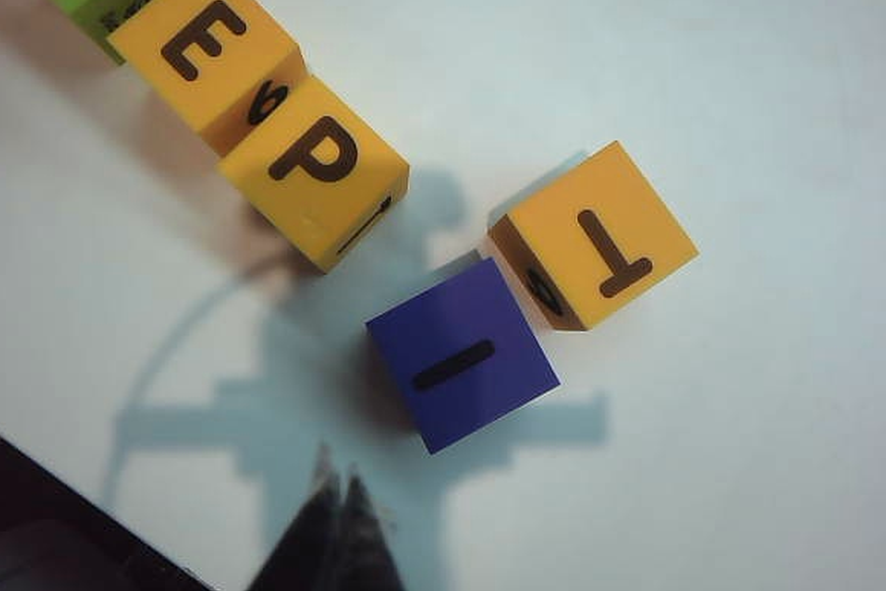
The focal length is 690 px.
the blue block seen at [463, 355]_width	0.050 metres
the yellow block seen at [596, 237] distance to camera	0.249 metres
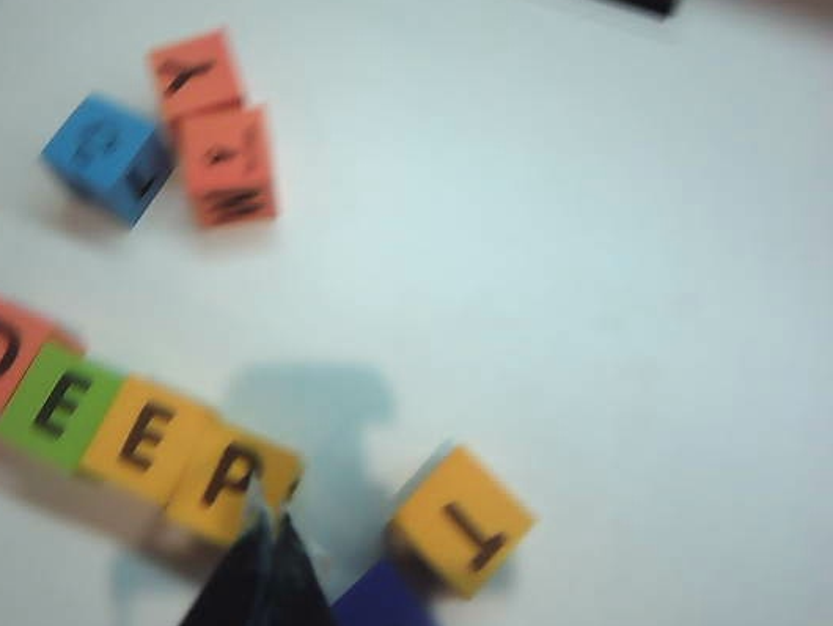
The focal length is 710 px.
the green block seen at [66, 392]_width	0.048 metres
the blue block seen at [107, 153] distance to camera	0.419 metres
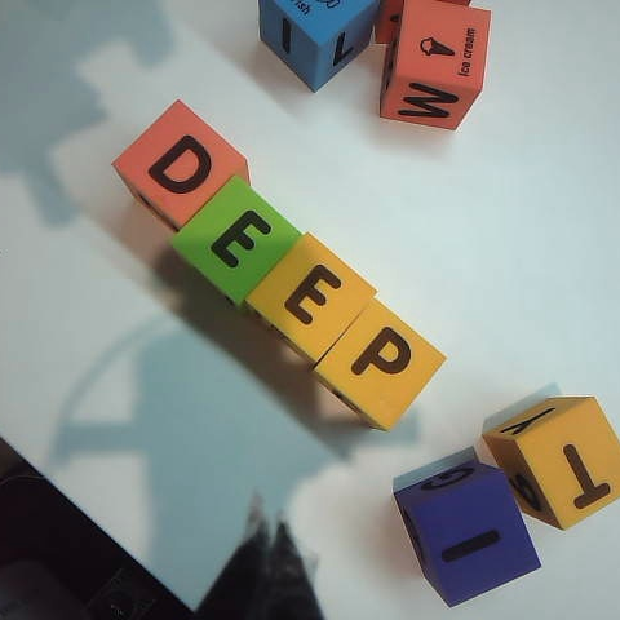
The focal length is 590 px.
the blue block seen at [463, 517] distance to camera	0.295 metres
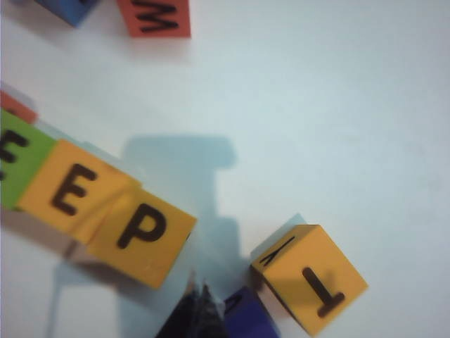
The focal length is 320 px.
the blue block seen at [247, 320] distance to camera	0.199 metres
